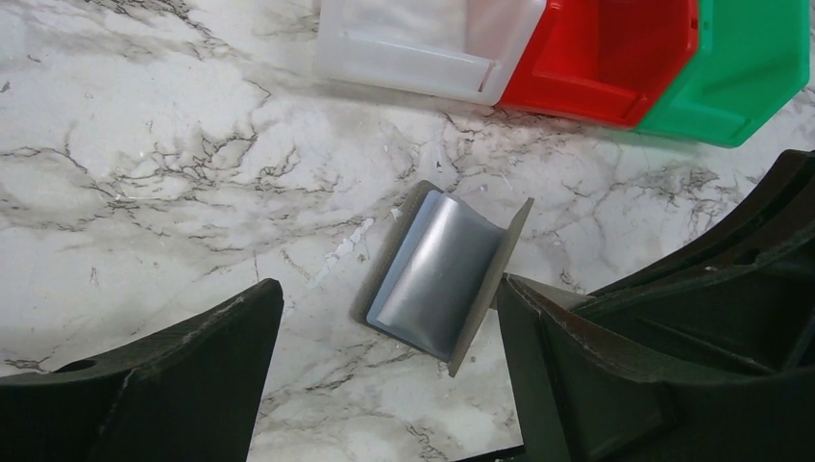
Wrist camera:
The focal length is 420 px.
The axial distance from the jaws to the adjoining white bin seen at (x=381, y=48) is 15 centimeters.
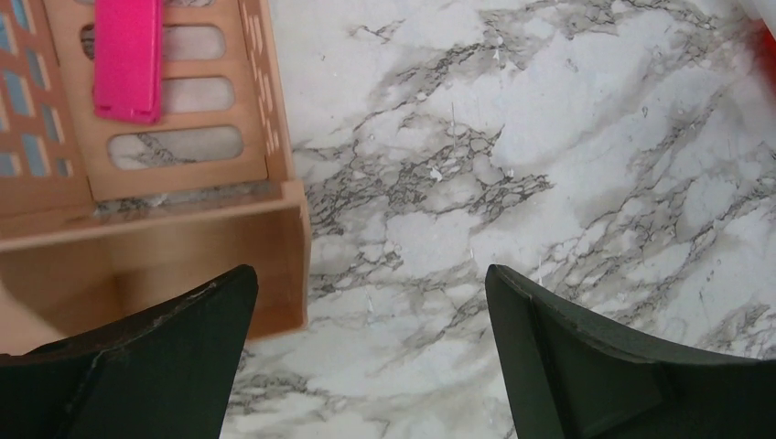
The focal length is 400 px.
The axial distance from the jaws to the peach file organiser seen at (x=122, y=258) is 3 centimeters.
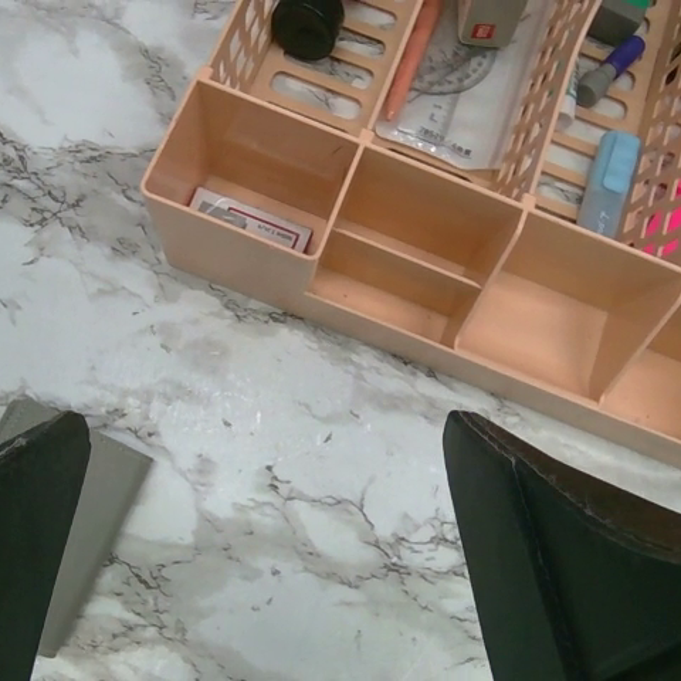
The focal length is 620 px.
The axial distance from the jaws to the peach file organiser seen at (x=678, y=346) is 14 centimeters.
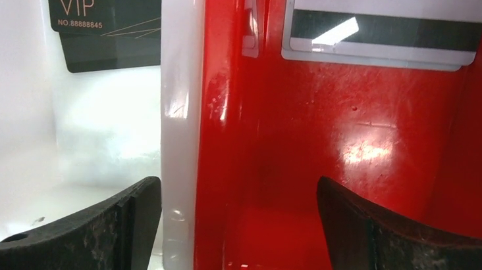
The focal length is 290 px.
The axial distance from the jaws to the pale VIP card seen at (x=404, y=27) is 4 centimeters.
